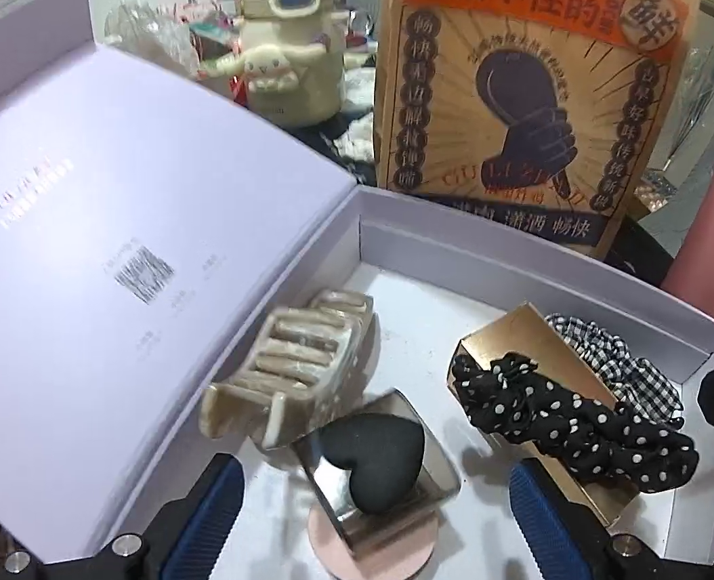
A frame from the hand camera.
How far away from the viewer does the spot at pixel [635, 507] sit? approximately 14.8 centimeters
Tell me the distance between the camera and the spot at pixel [580, 368]. approximately 16.0 centimeters
How far is the spot at pixel [213, 496] from the spot at pixel [98, 349]? approximately 8.0 centimeters
depth of the spot at pixel [219, 404] approximately 11.0 centimeters
